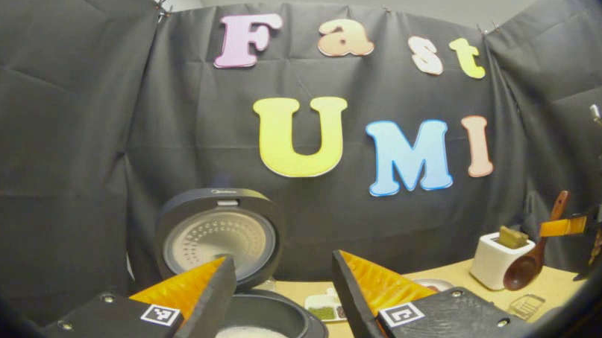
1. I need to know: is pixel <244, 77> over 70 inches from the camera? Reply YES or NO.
NO
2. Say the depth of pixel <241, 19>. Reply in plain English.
Pixel <241, 19> lies at roughly 36.2 inches from the camera.
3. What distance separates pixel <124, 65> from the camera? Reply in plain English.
From where the picture was taken, pixel <124, 65> is about 28.5 inches away.
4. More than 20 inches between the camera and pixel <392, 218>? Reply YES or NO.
YES
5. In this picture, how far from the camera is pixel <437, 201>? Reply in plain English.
Relative to the camera, pixel <437, 201> sits at a depth of 35.4 inches.
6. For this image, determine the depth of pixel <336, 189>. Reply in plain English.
Pixel <336, 189> is at a depth of 34.8 inches.
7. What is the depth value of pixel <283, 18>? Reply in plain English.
The camera sees pixel <283, 18> at a depth of 37.2 inches.
